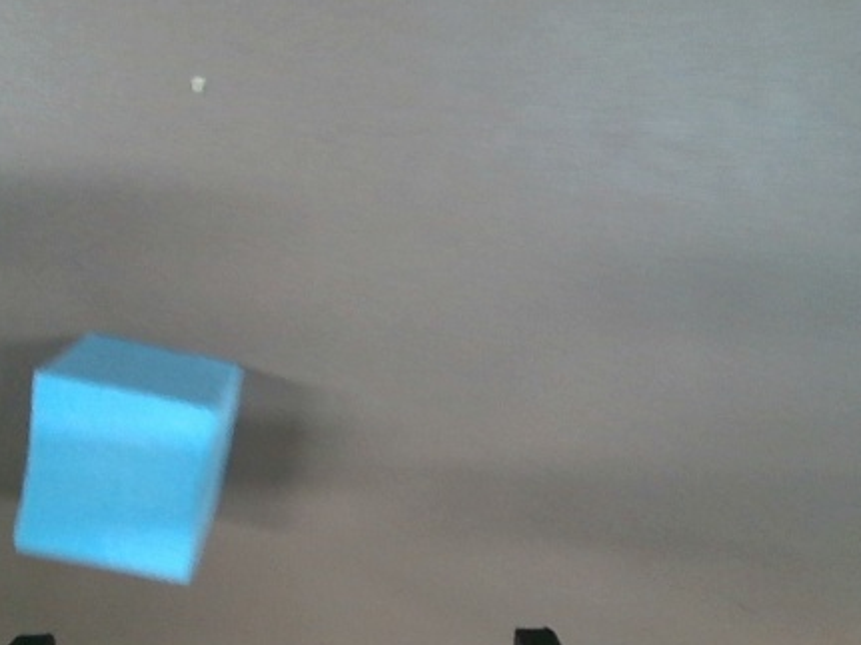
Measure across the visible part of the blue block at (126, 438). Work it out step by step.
Actual size ≈ 7.8 cm
Edges: (101, 566), (145, 345)
Size in the image = √((145 − 101)² + (566 − 345)²) = 225 px
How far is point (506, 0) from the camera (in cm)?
26.0
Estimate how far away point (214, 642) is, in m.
0.323
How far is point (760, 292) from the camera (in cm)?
28.5
